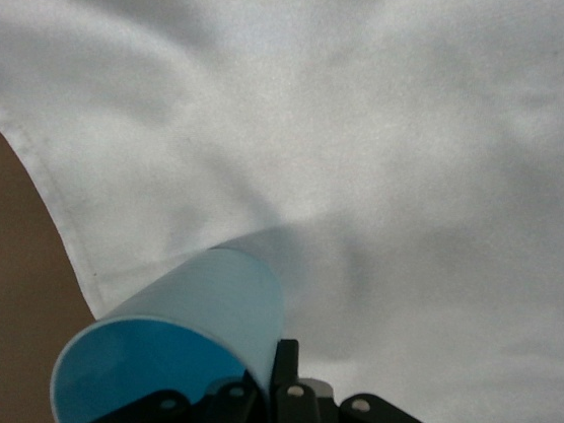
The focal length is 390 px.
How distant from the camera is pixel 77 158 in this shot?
0.649 feet

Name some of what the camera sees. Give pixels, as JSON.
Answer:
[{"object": "blue cup", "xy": [177, 332]}]

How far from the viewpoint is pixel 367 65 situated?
16.7 centimetres

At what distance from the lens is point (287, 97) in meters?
0.175

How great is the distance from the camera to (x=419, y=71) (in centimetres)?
16.5

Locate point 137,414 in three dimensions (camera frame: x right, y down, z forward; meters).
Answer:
(-0.039, 0.054, 0.105)

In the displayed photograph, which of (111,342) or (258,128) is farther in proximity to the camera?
(258,128)

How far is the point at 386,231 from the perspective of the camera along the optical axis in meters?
0.183

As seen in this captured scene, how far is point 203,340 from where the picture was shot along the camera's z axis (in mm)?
192

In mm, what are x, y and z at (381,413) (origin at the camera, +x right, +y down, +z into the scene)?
(27, 55, 103)

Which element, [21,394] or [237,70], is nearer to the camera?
[237,70]

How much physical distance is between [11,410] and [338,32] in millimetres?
296

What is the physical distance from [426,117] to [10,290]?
0.798ft

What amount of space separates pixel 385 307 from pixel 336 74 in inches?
4.43

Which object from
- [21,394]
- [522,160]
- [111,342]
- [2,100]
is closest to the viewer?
[111,342]

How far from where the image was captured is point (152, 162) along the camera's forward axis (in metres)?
0.192

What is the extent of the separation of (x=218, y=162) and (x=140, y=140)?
39 millimetres

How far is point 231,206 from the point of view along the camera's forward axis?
0.630 feet
